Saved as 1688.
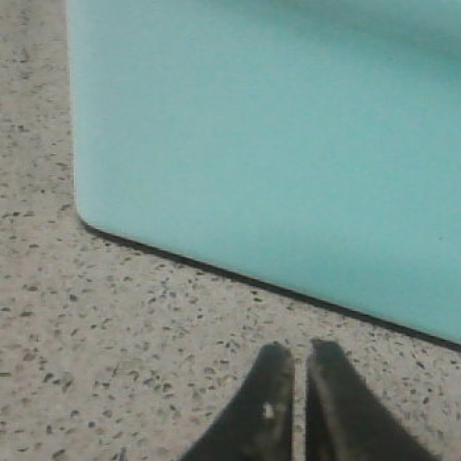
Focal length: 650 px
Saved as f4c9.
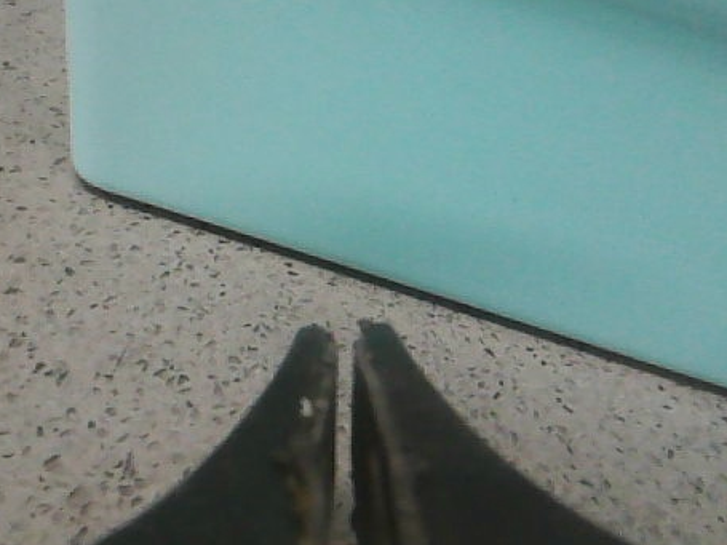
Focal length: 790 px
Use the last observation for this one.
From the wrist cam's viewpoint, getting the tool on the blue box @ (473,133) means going up.
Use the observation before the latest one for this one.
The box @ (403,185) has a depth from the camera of 6.6 inches.
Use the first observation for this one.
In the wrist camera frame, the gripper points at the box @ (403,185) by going up.
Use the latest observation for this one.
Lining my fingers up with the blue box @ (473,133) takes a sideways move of 1.1 inches to the right.
